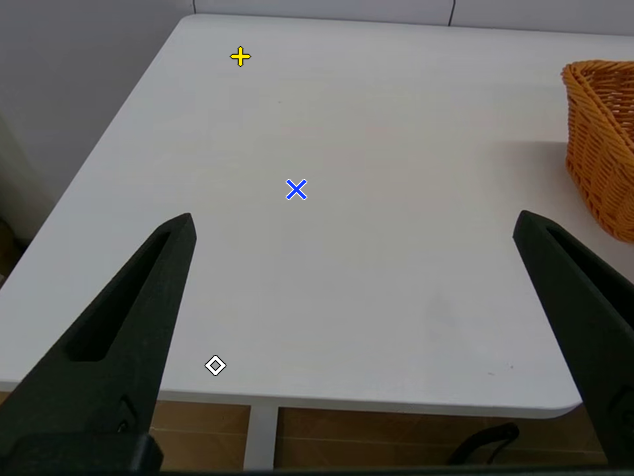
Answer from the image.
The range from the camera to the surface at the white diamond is 28.4 cm.
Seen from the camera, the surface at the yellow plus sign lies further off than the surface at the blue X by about 17.6 cm.
